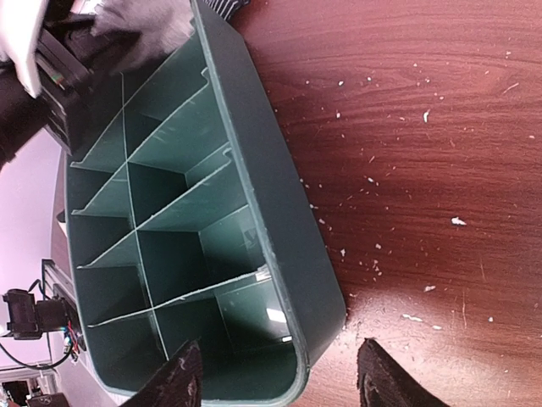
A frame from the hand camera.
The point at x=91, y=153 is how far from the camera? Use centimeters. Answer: Depth: 25.9 cm.
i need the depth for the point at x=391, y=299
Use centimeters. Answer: About 16.3 cm from the camera.
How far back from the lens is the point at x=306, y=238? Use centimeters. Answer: Its depth is about 16.0 cm.
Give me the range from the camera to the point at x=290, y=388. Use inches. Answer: Depth: 4.1 in.
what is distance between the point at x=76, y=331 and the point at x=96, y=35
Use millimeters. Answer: Around 488 mm.
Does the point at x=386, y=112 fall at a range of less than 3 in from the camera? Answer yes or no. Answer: no
